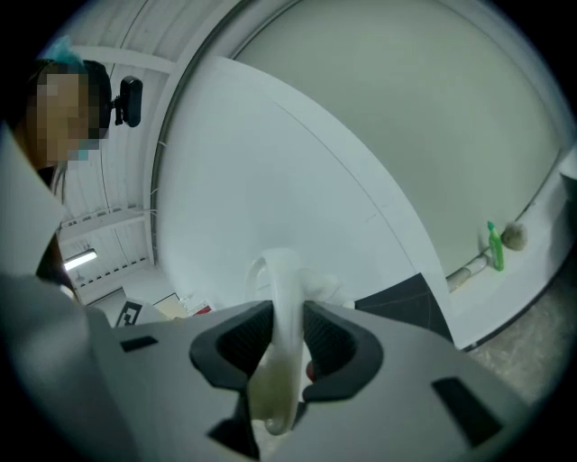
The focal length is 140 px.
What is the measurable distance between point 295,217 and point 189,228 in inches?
39.92

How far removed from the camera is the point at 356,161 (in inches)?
14.84

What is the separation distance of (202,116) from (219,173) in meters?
0.472

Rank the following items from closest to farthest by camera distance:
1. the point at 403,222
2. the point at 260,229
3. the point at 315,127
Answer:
the point at 403,222 < the point at 315,127 < the point at 260,229

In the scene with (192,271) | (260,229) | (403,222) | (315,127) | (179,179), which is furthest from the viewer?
(192,271)

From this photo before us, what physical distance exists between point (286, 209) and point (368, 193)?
0.305m

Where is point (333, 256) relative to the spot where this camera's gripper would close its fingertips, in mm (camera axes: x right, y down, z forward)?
(176, 45, 389)

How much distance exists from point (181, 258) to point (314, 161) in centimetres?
174.1

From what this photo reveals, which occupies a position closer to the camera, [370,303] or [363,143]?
[363,143]

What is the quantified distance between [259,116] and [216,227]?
66.6 cm

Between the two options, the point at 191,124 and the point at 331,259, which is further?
the point at 191,124

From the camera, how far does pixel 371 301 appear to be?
42.7cm

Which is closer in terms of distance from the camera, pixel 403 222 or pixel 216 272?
pixel 403 222

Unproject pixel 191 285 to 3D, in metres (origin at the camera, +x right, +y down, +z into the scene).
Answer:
(-1.239, 0.703, 1.461)

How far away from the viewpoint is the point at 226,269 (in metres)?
0.882

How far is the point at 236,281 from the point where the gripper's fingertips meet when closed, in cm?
88.1

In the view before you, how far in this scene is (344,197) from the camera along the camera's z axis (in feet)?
1.393

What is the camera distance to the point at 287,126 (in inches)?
17.60

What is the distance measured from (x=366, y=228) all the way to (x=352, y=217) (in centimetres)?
6.2

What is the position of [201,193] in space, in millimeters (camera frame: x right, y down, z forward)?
(-587, -251, 813)

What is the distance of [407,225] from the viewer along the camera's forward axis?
347 mm

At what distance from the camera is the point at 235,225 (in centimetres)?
71.2

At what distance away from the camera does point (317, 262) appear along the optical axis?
531 mm

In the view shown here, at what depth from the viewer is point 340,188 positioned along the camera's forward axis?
424 millimetres

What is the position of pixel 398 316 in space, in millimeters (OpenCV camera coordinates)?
(321, 248, 291)

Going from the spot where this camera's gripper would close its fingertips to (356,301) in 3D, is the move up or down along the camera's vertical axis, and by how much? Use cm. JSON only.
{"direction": "down", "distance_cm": 23.5}

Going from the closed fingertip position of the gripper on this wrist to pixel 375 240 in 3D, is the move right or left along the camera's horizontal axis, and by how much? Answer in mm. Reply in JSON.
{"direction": "right", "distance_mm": 298}
